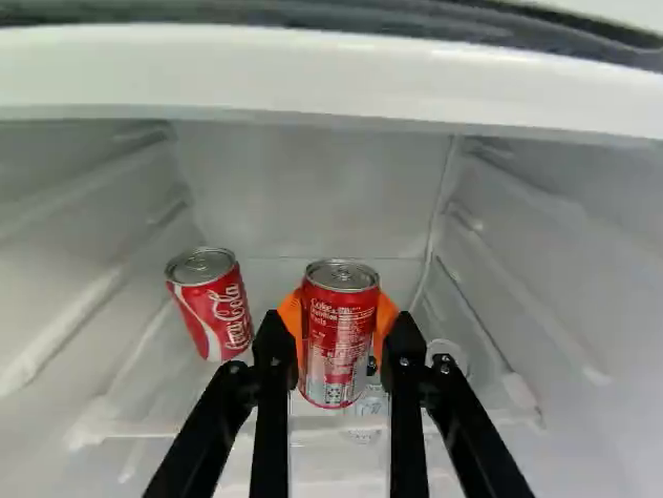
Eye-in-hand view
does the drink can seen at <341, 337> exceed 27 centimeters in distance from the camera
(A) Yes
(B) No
(B) No
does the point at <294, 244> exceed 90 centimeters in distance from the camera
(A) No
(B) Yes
(A) No
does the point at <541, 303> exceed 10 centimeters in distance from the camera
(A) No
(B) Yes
(B) Yes
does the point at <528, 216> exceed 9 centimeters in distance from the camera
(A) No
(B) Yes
(B) Yes
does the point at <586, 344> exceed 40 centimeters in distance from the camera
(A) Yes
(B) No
(B) No
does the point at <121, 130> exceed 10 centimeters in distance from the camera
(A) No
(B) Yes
(B) Yes
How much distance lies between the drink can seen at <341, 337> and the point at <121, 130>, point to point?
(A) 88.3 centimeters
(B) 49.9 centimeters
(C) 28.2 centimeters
(C) 28.2 centimeters
